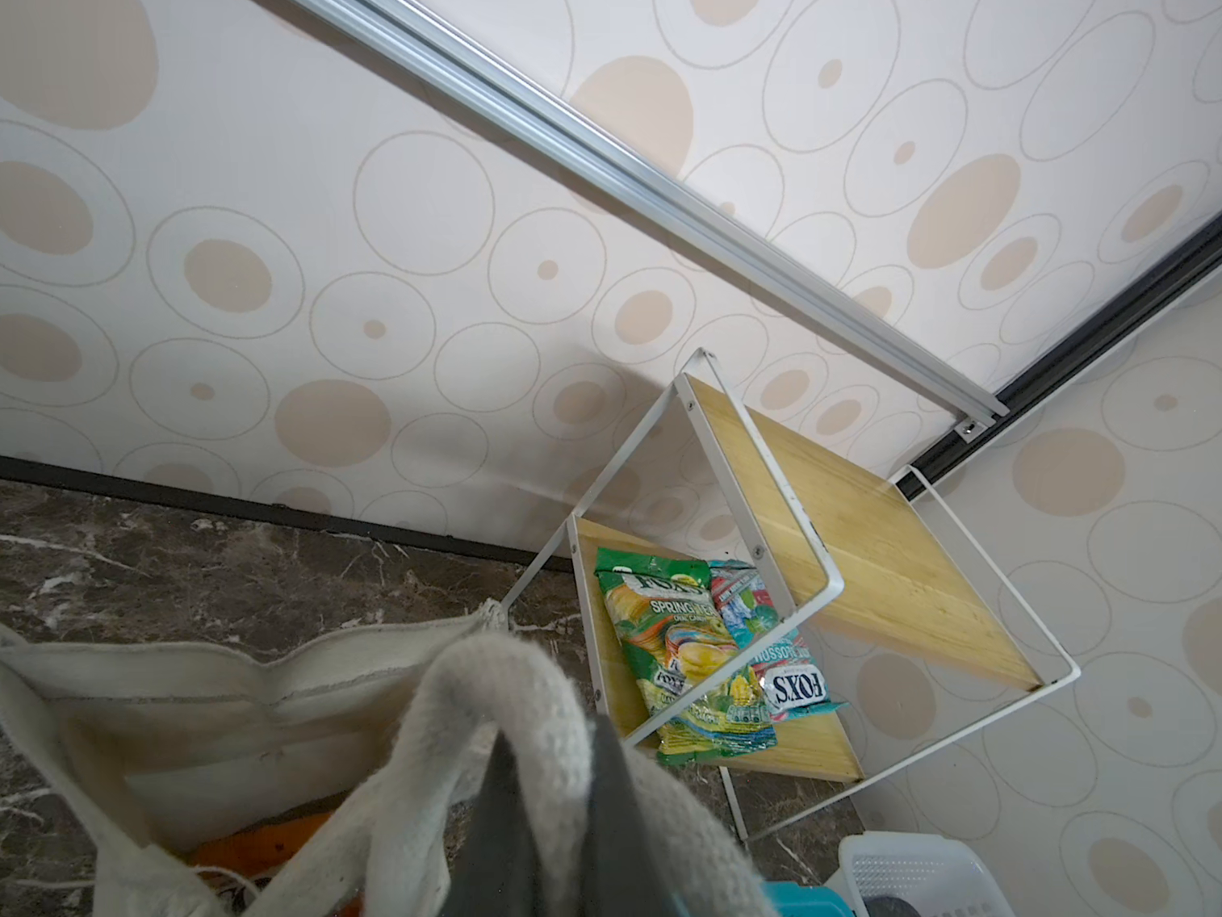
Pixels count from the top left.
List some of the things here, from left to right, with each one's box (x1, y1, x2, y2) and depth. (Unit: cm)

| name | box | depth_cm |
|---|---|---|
| wooden shelf rack | [504, 350, 1080, 840] | 37.1 |
| green candy bag | [596, 548, 777, 764] | 43.0 |

